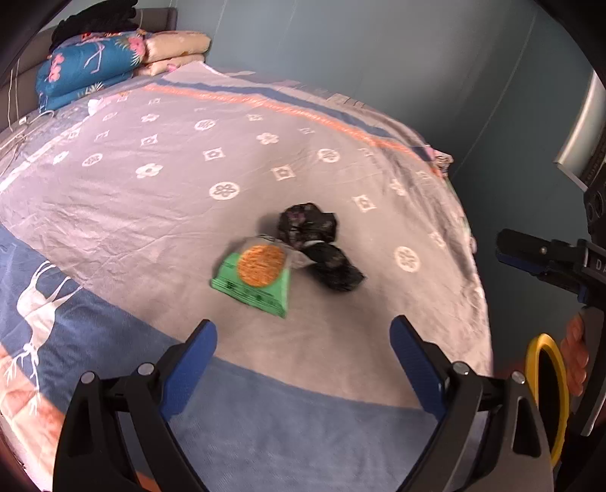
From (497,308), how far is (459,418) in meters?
0.89

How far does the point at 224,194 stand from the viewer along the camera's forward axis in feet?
1.04

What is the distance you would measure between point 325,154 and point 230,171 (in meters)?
0.20

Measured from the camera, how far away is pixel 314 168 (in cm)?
40.8

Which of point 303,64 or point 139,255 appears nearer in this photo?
point 139,255

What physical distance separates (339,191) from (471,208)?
3.603 ft

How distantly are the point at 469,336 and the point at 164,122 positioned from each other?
2.355ft

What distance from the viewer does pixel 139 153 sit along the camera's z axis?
32.2 cm

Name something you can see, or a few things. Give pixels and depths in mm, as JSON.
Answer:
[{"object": "green snack wrapper", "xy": [253, 280], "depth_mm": 212}, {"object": "crumpled black bag", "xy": [318, 245], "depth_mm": 266}, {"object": "bed", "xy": [150, 212], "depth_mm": 257}]

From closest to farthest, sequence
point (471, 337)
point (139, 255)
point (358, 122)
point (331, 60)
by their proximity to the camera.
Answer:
point (139, 255), point (471, 337), point (358, 122), point (331, 60)

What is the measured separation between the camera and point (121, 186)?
0.27 metres

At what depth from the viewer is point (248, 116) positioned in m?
0.49

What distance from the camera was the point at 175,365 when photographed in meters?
0.07

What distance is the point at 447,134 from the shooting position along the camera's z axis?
1.18 meters

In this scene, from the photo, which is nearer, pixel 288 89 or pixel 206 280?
pixel 206 280

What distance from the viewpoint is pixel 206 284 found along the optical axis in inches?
8.72

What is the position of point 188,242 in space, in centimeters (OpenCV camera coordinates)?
(-13.5, -1.8, 24.9)

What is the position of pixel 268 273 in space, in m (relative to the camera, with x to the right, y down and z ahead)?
(-0.032, 0.014, 0.215)
